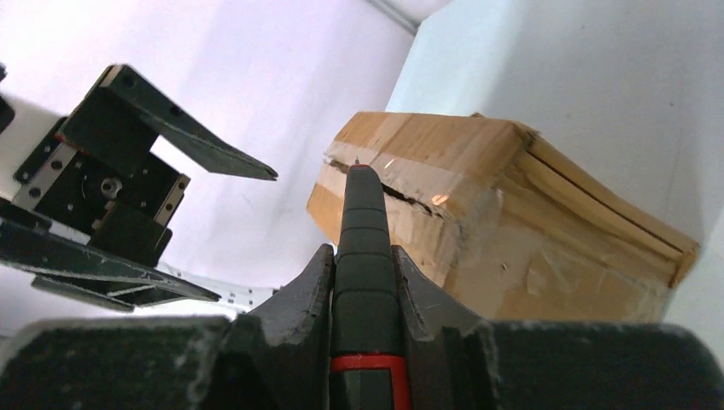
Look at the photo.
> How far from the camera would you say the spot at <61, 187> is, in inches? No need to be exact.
Roughly 9 inches
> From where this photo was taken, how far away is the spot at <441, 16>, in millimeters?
Roughly 886 millimeters
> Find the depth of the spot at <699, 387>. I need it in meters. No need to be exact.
Roughly 0.03 meters
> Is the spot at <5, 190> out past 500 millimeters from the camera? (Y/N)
N
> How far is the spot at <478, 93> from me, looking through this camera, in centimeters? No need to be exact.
Roughly 62 centimeters
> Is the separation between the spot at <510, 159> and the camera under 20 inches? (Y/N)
Y
